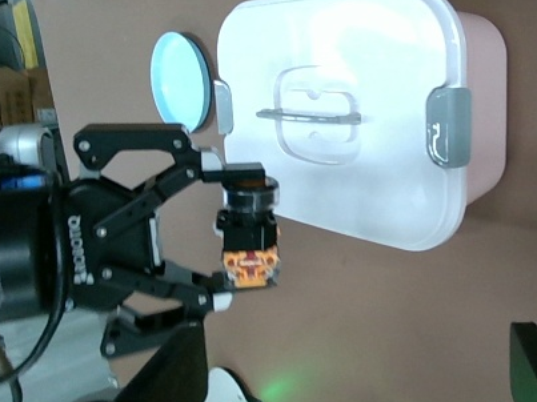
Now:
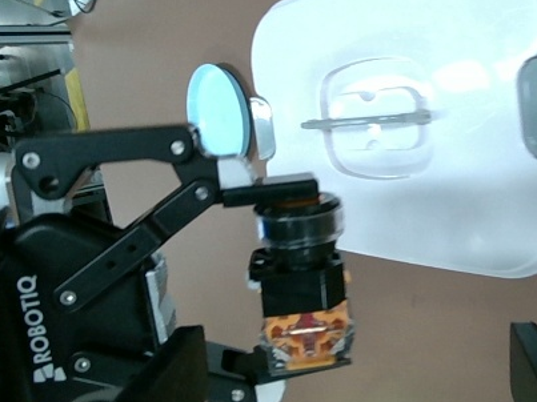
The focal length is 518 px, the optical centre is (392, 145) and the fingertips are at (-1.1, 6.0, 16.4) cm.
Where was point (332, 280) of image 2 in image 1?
[269, 232]
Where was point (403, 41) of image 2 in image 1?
[343, 56]
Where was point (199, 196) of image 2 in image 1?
[188, 175]
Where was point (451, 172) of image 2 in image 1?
[372, 165]
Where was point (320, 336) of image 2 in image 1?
[258, 267]
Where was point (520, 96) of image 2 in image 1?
[426, 116]
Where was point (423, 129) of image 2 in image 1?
[354, 128]
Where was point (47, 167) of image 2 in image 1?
[94, 150]
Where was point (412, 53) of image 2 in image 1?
[350, 67]
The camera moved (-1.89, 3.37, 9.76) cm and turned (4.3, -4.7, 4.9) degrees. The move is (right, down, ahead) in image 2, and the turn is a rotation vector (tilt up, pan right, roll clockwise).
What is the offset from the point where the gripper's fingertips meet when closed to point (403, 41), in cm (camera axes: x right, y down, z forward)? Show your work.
Match in image 1: (343, 56)
Lens distortion: small
With the camera's turn undone = (343, 56) rotated by (-4.3, 4.7, -4.9) degrees = (380, 99)
Shift in y = 99 - 41 = 58 px
Pixels from centre = 99 - 145 = -46 px
Depth = (focal length * move down - pixels from centre * move ahead) / shift = (518 * 3.37 - (-46) * 9.76) / 58 = (1745.66 - (-448.96)) / 58 = 2194.62 / 58 = 37.8 cm
Right of the camera = (x - centre x) * depth / focal length = (403 - 392) * 37.8 / 518 = 0.8 cm
Down from the camera = (y - centre y) * depth / focal length = (41 - 145) * 37.8 / 518 = -7.6 cm
Offset = (right, down, depth) - fingertips = (0.8, -7.6, 37.8) - (-1.1, 6.0, 16.4) = (1.9, -13.6, 21.4) cm
Is that point where the fingertips would close? no
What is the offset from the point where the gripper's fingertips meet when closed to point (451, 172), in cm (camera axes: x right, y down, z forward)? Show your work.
Match in image 1: (372, 165)
Lens distortion: small
With the camera's turn undone = (372, 165) rotated by (-4.3, 4.7, -4.9) degrees = (418, 204)
Shift in x = 418 - 451 = -33 px
Pixels from centre = 418 - 392 = 26 px
Depth = (focal length * move right - pixels from centre * move ahead) / shift = (518 * (-1.89) - 26 * 9.76) / (-33) = (-979.02 - 253.76) / (-33) = -1232.78 / (-33) = 37.4 cm
Right of the camera = (x - centre x) * depth / focal length = (451 - 392) * 37.4 / 518 = 4.3 cm
Down from the camera = (y - centre y) * depth / focal length = (172 - 145) * 37.4 / 518 = 1.9 cm
Offset = (right, down, depth) - fingertips = (4.3, 1.9, 37.4) - (-1.1, 6.0, 16.4) = (5.4, -4.1, 21.0) cm
Is that point where the fingertips would close? no
